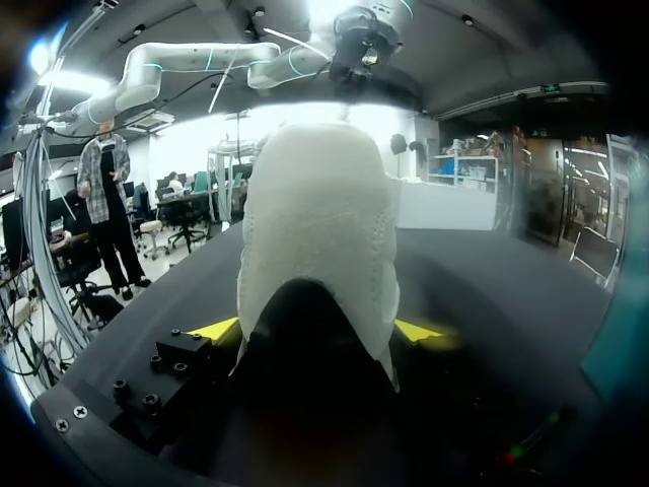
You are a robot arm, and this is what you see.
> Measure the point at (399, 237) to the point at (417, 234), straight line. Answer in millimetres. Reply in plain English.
Straight-line distance, the point at (399, 237) to the point at (417, 234): 50 millimetres.
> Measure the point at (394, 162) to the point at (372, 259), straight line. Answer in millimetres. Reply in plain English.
Straight-line distance, the point at (394, 162) to the point at (372, 259): 5113 millimetres.
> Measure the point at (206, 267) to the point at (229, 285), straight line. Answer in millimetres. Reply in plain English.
Straight-line distance, the point at (206, 267) to the point at (229, 285): 70 millimetres.
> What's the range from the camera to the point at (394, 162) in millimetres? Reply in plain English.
The point at (394, 162) appears at a camera distance of 4472 millimetres.
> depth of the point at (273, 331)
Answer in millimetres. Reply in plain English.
From where the picture was taken, the point at (273, 331) is about 67 millimetres away.
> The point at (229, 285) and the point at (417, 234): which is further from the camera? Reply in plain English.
Of the point at (229, 285) and the point at (417, 234), the more remote from the camera is the point at (417, 234).
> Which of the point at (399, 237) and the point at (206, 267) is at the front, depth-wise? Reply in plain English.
Between the point at (399, 237) and the point at (206, 267), the one more in the foreground is the point at (206, 267).
